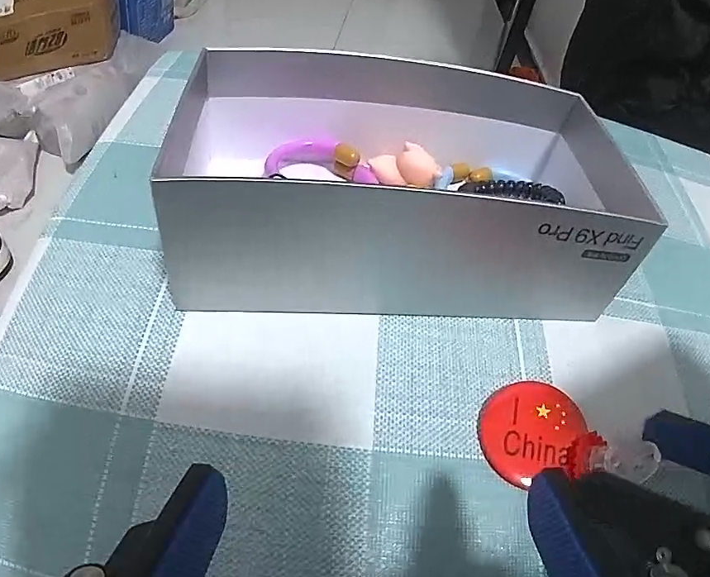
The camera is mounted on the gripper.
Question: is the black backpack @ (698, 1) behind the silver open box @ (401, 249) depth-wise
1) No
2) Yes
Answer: 2) Yes

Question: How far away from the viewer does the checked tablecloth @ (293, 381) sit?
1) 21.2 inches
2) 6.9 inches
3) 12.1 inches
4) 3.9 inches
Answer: 2) 6.9 inches

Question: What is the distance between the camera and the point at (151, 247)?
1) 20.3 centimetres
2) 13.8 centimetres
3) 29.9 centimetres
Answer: 1) 20.3 centimetres

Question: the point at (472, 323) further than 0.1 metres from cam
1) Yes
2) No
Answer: 1) Yes

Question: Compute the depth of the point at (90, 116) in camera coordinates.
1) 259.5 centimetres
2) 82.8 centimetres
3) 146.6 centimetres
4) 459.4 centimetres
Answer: 2) 82.8 centimetres

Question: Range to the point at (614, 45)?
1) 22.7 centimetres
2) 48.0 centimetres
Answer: 2) 48.0 centimetres

